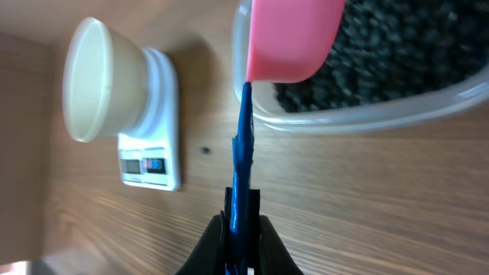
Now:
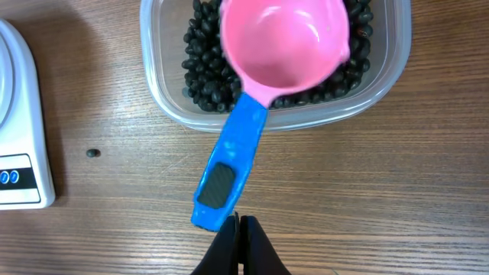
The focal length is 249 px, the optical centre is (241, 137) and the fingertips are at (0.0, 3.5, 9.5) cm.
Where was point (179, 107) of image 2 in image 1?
[263, 109]
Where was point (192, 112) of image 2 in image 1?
[273, 113]
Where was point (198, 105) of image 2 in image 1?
[280, 107]
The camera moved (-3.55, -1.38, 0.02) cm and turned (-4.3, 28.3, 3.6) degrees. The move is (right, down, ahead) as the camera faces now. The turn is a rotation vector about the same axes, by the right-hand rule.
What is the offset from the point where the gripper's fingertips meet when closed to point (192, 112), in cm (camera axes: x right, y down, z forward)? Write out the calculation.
In image 1: (273, 113)
Lens distortion: small
Without the rotation = (273, 113) rotated by (4.3, -28.3, -3.6) degrees = (143, 93)
Shift in x = 143 - 192 = -49 px
Pixels from centre = 143 - 241 = -98 px
Depth = (focal length * move right - pixels from centre * move ahead) / shift = (249 * (-3.55) - (-98) * 0.02) / (-49) = (-883.95 - (-1.96)) / (-49) = -881.99 / (-49) = 18.0 cm
Right of the camera = (x - centre x) * depth / focal length = (192 - 241) * 18.0 / 249 = -3.5 cm
Down from the camera = (y - centre y) * depth / focal length = (112 - 137) * 18.0 / 249 = -1.8 cm
From the fingertips = (right, down, depth) - fingertips = (-3.5, -1.8, 18.0) - (0.0, 3.5, 9.5) = (-3.5, -5.3, 8.5) cm
Would the fingertips close on that exact spot? no
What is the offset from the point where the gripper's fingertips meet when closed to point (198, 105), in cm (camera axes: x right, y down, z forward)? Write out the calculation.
In image 1: (280, 107)
Lens distortion: small
Without the rotation = (280, 107) rotated by (4.3, -28.3, -3.6) degrees = (150, 87)
Shift in x = 150 - 198 = -48 px
Pixels from centre = 150 - 241 = -91 px
Depth = (focal length * move right - pixels from centre * move ahead) / shift = (249 * (-3.55) - (-91) * 0.02) / (-48) = (-883.95 - (-1.82)) / (-48) = -882.13 / (-48) = 18.4 cm
Right of the camera = (x - centre x) * depth / focal length = (198 - 241) * 18.4 / 249 = -3.2 cm
Down from the camera = (y - centre y) * depth / focal length = (105 - 137) * 18.4 / 249 = -2.4 cm
From the fingertips = (right, down, depth) - fingertips = (-3.2, -2.4, 18.4) - (0.0, 3.5, 9.5) = (-3.2, -5.9, 8.9) cm
Would the fingertips close on that exact spot? no
